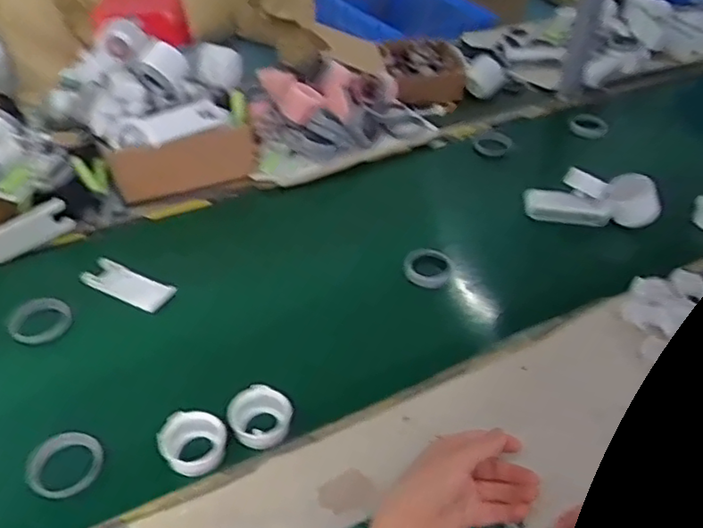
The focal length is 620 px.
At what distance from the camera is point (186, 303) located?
30.08 inches

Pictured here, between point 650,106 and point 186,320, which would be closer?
point 186,320

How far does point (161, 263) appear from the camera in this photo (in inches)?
30.37

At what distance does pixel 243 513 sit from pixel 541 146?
766mm

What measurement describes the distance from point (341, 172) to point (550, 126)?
0.373 m

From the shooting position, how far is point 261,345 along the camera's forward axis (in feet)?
2.600

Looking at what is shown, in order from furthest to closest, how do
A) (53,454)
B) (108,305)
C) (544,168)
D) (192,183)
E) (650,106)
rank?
1. (650,106)
2. (544,168)
3. (192,183)
4. (108,305)
5. (53,454)

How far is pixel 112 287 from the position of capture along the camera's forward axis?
722 millimetres

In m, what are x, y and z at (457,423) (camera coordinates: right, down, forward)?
(0.100, 0.150, 0.586)

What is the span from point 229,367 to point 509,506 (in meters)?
0.404

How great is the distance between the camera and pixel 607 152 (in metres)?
1.066

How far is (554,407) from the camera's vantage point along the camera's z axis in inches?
23.53

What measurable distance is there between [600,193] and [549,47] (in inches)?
20.27

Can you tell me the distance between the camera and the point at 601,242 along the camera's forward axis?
33.86 inches

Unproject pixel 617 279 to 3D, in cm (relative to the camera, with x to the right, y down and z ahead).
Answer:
(38.5, 2.3, 89.5)

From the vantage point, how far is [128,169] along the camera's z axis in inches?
32.02

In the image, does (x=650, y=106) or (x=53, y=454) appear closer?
(x=53, y=454)

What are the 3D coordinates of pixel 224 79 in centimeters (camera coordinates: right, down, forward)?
(-18.4, -26.6, 89.6)

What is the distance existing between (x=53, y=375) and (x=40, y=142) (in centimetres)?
30.5

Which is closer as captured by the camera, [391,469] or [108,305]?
[391,469]

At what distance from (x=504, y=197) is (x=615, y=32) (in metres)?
0.437

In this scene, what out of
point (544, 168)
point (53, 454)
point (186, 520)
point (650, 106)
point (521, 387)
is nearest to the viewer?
point (186, 520)

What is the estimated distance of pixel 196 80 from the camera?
0.891m
